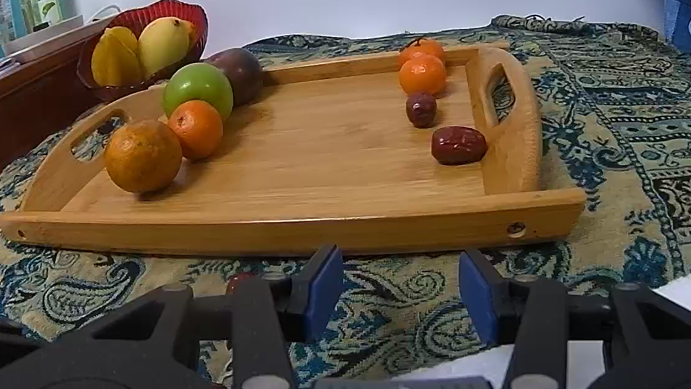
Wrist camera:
<question>How much length does the dark fruit at (454, 144) have?</question>
<answer>approx. 0.031 meters</answer>
<question>Length of the straight line joining the dark fruit at (454, 144) and the green apple at (199, 80)?</question>
<answer>approx. 0.201 meters</answer>
<question>For my lab report, what is the width of the dark fruit at (454, 144)?</question>
<answer>approx. 0.021 meters</answer>
